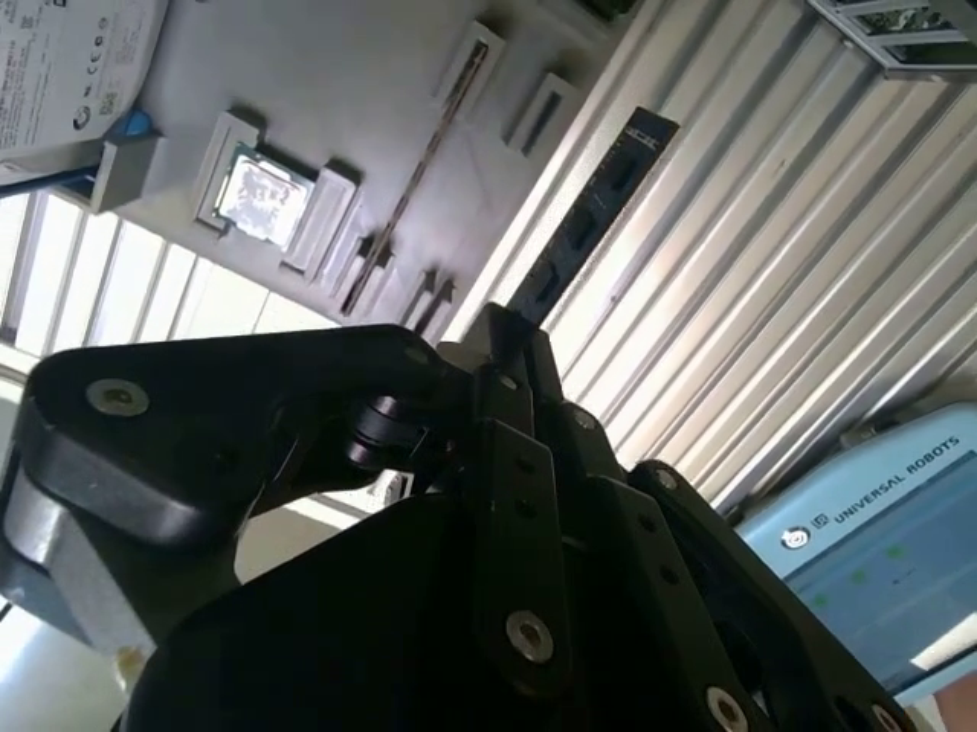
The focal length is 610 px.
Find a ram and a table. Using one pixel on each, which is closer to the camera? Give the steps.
Ram: pixel (603, 189), depth ≈ 13.6 cm
Table: pixel (794, 229), depth ≈ 30.9 cm
Compare the depths: 13.6 < 30.9
Closer: ram
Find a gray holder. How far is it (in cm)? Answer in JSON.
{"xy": [332, 208], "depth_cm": 28.1}
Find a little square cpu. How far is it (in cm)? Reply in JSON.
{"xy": [263, 189], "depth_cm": 27.4}
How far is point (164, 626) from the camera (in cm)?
6.0
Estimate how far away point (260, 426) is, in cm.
8.0
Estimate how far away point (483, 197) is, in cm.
28.9
